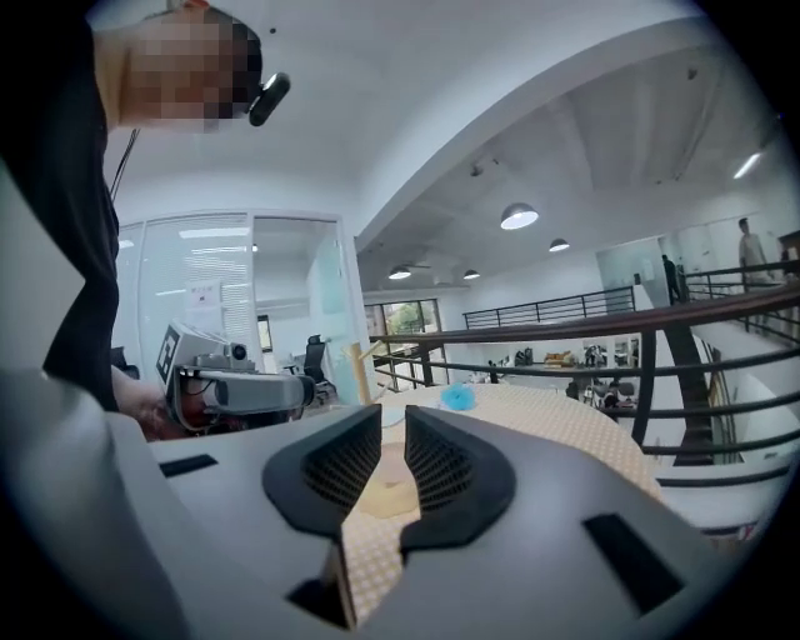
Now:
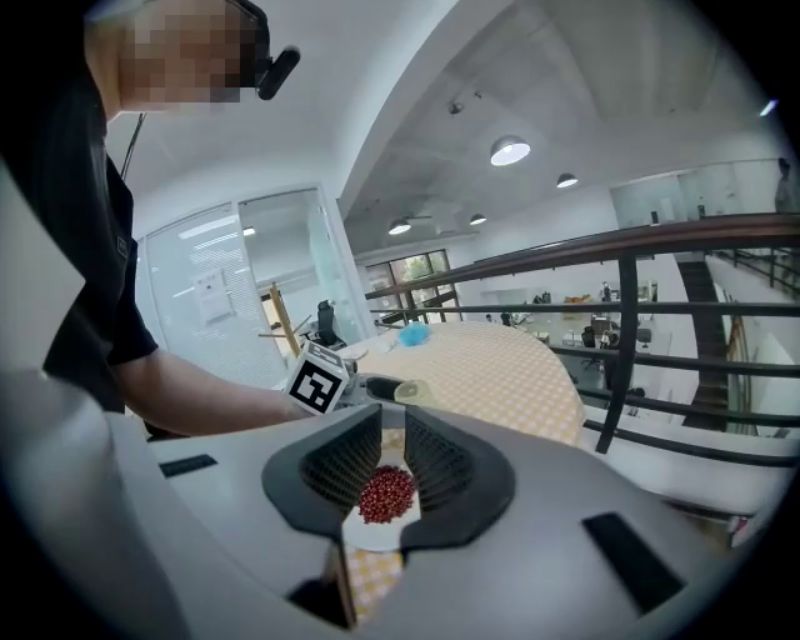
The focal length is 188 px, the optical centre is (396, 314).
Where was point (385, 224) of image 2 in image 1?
[386, 268]
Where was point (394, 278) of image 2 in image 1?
[384, 321]
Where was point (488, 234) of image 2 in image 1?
[478, 289]
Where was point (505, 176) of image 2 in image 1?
[502, 236]
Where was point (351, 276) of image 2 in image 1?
[358, 315]
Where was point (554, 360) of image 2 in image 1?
[611, 422]
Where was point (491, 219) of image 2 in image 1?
[484, 275]
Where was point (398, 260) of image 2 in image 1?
[390, 304]
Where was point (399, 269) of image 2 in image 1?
[387, 312]
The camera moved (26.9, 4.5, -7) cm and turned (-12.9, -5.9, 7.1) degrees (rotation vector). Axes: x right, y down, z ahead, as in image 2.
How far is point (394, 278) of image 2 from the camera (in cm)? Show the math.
Same point in image 1: (384, 321)
Lens distortion: small
Without the rotation = (384, 321) rotated by (12.9, 5.9, -7.1) degrees = (402, 279)
Disparity in x = 402 - 394 = 8 px, too small to triangulate
Depth ≈ 609.4 cm
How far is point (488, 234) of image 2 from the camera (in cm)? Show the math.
Same point in image 1: (478, 289)
Lens distortion: too large to triangulate
Depth ≈ 620.7 cm
